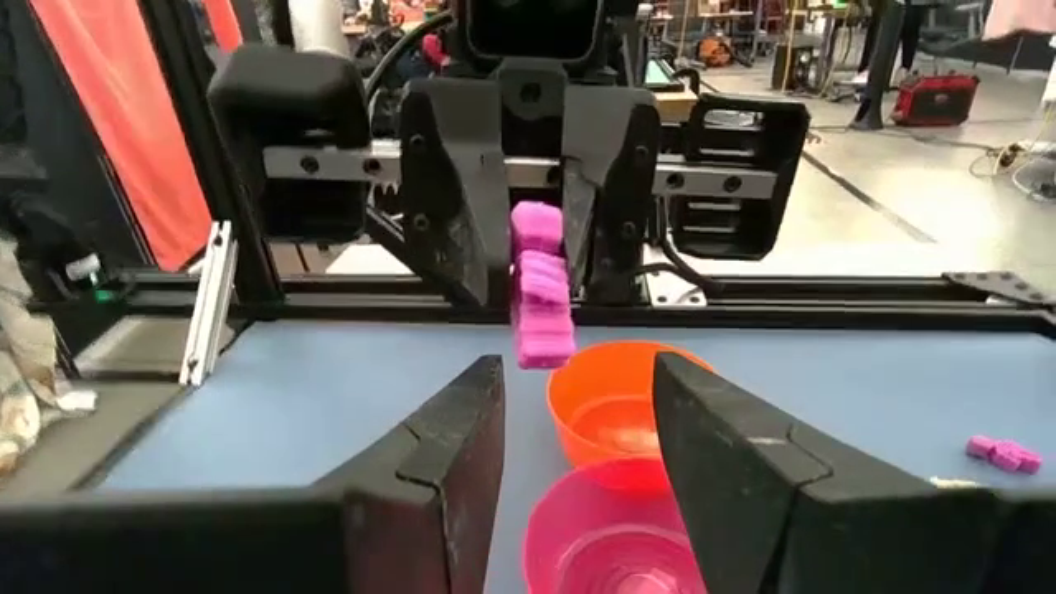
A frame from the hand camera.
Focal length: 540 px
what is distance of the trinket to the camera -> 10.9 cm
Tell me the actual length of the trinket. -> 3.7 cm
How wide does the trinket measure? -> 1.2 cm
